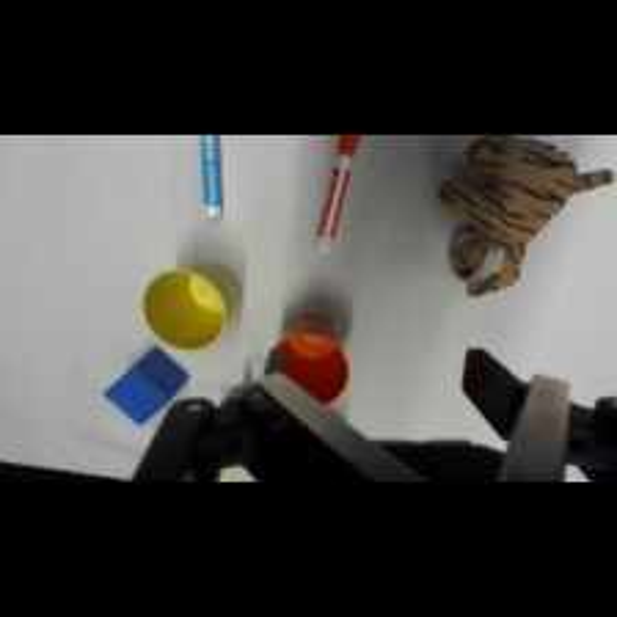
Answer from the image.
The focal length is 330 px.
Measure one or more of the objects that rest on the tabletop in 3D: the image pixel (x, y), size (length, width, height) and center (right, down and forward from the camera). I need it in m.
1. yellow cup: [185, 309]; [0.084, 0.077, 0.078]; [-0.111, -0.006, 0.347] m
2. blue cube: [155, 378]; [0.062, 0.057, 0.051]; [-0.187, 0.090, 0.399] m

